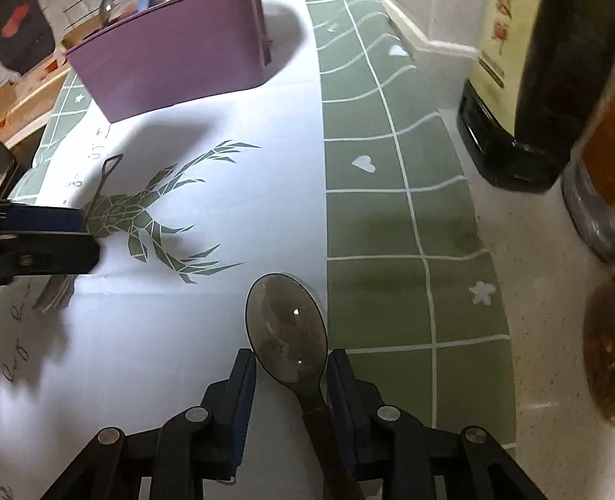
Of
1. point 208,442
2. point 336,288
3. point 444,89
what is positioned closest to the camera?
point 208,442

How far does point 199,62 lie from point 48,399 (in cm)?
28.2

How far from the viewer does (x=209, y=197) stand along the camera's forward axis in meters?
0.178

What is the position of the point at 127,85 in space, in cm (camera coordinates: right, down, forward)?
(-16.5, -16.1, 21.2)

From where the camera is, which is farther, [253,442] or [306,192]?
[306,192]

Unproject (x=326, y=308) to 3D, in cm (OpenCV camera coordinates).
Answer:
(0.9, 2.7, 13.5)

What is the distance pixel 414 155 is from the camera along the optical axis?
0.564 feet

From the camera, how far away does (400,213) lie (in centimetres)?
15.8

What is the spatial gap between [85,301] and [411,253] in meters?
0.196

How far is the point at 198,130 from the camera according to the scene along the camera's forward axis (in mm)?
216

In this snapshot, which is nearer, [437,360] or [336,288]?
[437,360]

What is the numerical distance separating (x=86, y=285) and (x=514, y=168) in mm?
282

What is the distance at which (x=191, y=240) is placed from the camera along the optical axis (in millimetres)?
164

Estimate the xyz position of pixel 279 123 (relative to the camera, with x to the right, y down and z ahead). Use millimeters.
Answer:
(-20, -95, 208)

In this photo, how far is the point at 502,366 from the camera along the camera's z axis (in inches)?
4.02

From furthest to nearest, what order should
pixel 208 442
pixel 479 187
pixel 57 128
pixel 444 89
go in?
pixel 57 128, pixel 444 89, pixel 479 187, pixel 208 442

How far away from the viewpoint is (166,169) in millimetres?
198

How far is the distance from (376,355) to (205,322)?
8.3cm

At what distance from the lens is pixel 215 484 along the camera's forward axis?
0.099 m

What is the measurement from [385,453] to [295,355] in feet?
0.221

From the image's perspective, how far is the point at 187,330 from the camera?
0.446 feet

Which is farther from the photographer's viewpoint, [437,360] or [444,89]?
[444,89]

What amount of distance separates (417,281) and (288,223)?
2.91 inches
